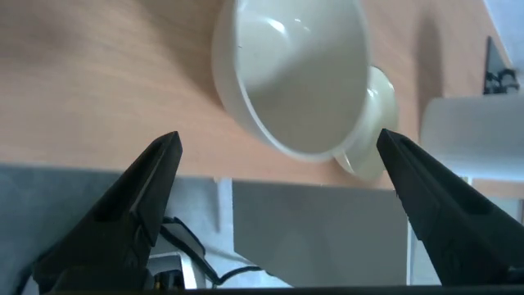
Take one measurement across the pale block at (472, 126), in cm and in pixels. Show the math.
True span ≈ 13.9 cm
Edge pixels: (472, 97), (472, 177)
Span in pixels = 177 − 97 = 80 px
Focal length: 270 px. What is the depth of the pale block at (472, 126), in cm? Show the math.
Distance from the camera = focal length × true span / span in pixels = 270 × 13.9 / 80 = 46.9 cm
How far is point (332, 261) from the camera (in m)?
0.663
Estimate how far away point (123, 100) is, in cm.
15.9
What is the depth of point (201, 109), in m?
0.193
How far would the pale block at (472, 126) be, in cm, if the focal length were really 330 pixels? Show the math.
Distance from the camera = focal length × true span / span in pixels = 330 × 13.9 / 80 = 57.3 cm
